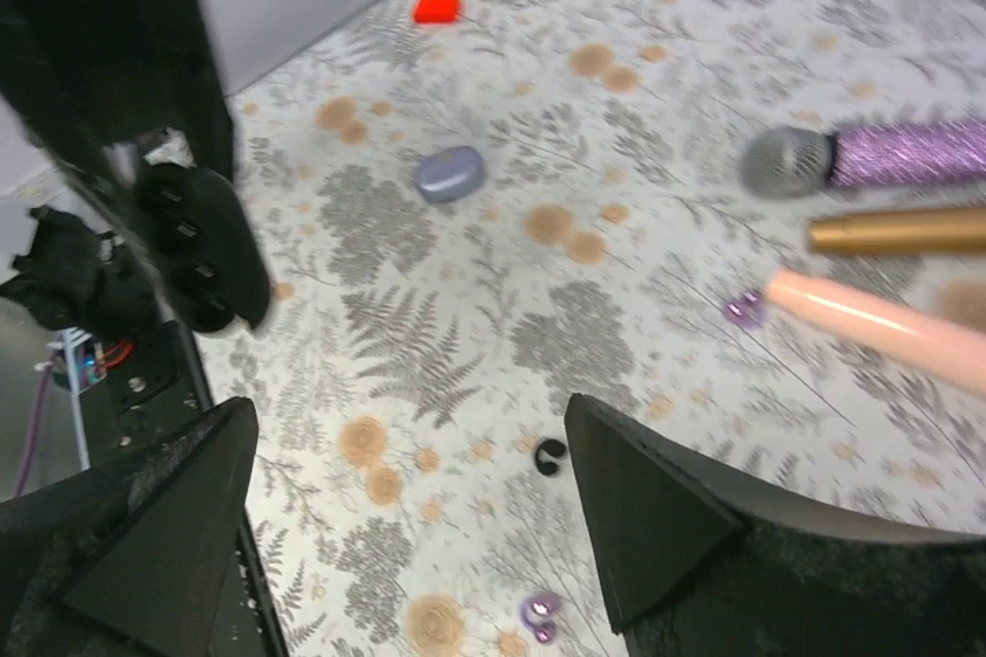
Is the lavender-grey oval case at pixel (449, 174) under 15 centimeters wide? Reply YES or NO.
YES
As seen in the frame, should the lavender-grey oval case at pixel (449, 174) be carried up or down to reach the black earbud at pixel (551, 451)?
down
